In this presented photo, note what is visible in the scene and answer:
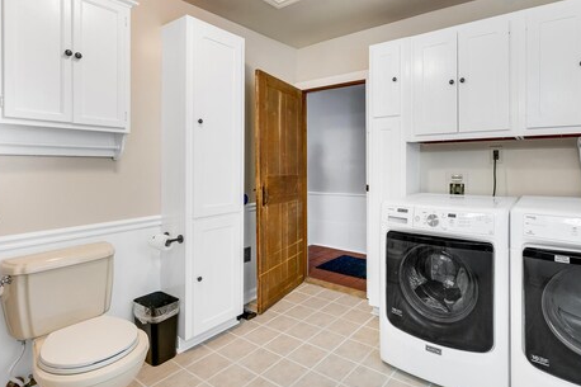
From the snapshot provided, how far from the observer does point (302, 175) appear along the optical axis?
350 centimetres

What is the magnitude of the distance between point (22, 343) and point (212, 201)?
1208mm

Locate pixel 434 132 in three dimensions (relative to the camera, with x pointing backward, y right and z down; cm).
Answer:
(-225, 103, -44)

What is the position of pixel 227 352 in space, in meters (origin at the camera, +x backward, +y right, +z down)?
(-2.39, -0.40, 1.05)

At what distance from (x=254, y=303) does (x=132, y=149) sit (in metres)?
1.64

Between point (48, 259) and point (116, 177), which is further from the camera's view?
point (116, 177)

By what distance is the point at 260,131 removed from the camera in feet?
9.16

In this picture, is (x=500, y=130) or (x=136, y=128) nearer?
(x=500, y=130)

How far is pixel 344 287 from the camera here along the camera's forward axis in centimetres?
335

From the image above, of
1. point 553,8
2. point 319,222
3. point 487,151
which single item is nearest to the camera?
point 553,8

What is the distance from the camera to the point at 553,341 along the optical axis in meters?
1.49

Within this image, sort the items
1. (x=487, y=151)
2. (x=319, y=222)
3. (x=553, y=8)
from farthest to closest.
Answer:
(x=319, y=222), (x=487, y=151), (x=553, y=8)

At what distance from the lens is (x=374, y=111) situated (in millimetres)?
2562

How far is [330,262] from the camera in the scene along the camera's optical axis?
4196 mm

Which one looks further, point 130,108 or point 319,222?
point 319,222

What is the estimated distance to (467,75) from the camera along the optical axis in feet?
6.79

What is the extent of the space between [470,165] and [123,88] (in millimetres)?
2442

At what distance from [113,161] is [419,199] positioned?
1.99 meters

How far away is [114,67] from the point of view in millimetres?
2040

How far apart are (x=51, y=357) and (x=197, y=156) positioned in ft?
4.17

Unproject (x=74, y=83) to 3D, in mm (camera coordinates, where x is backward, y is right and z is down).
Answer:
(-1904, -1139, -600)

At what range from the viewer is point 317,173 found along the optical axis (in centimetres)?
485

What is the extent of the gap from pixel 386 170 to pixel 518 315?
1.31 meters
